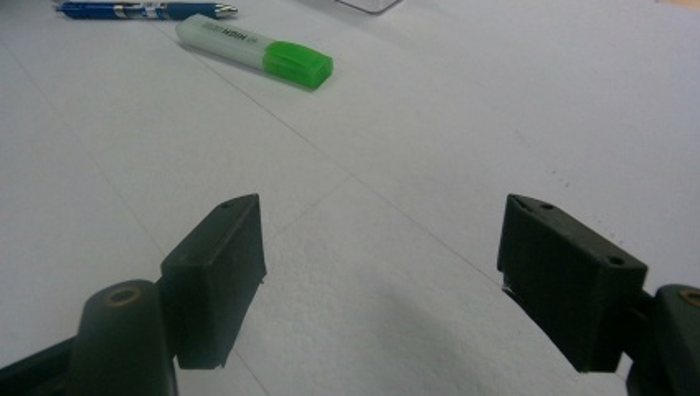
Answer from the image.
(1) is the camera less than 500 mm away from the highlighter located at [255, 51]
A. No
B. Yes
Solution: B.
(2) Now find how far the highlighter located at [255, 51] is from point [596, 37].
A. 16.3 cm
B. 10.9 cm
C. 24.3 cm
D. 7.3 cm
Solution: C.
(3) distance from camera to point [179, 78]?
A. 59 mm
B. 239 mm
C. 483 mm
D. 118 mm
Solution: B.
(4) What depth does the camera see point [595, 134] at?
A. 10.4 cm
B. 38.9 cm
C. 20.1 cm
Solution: C.
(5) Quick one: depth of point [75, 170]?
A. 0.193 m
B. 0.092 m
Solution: A.
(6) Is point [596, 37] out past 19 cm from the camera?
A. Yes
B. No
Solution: A.
